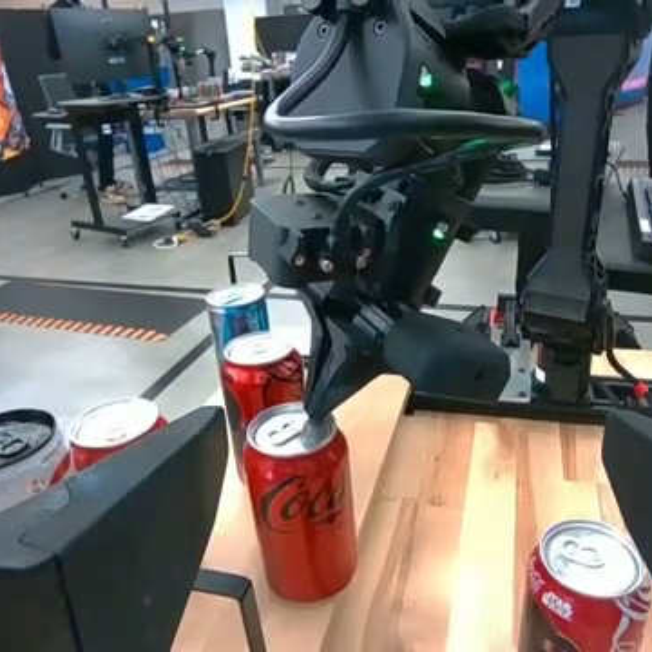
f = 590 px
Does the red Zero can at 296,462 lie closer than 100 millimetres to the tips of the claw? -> nope
